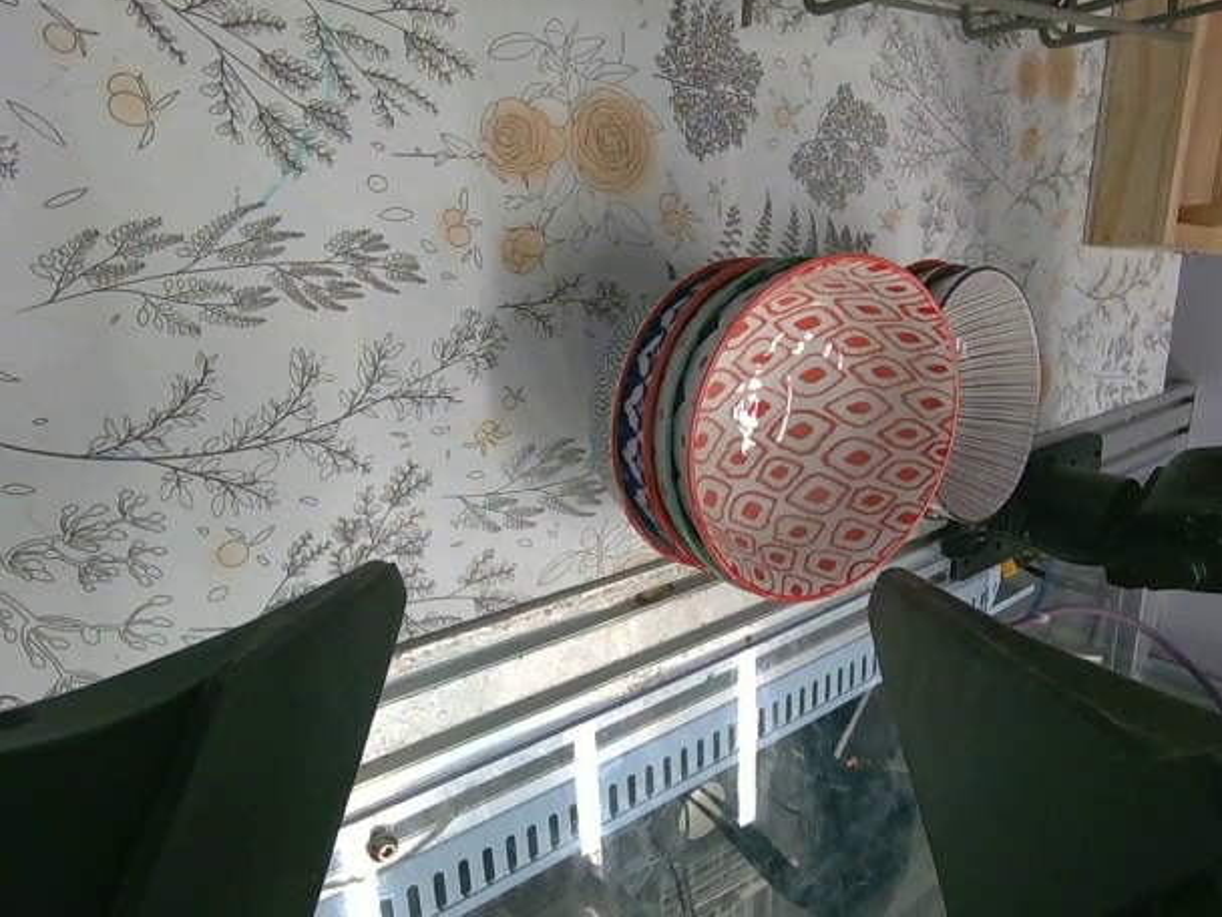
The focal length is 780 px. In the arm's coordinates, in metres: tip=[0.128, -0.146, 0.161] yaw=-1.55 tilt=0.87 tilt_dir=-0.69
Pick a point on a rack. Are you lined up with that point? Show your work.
Rack: pixel (1074, 21)
Spot straight below the gripper: (360, 406)
Error right in the image ~ 0.274 m
Error up in the image ~ 0.144 m
Image right, in the arm's axes = (cos(yaw), sin(yaw)) = (cos(-1.55), sin(-1.55)) = (0.021, -1.000)
Image up, in the arm's axes = (-sin(yaw), cos(yaw)) = (1.000, 0.021)
Move = error right * image right + error up * image up = 0.274 * (0.021, -1.000) + 0.144 * (1.000, 0.021) = (0.150, -0.271) m
New position = tip + move = (0.128, -0.146) + (0.150, -0.271) = (0.278, -0.417) m
Distance to move = sqrt(0.150**2 + (-0.271)**2) = 0.310 m
Lined up (within 0.02 m)? 0.310 >= 0.02, so no
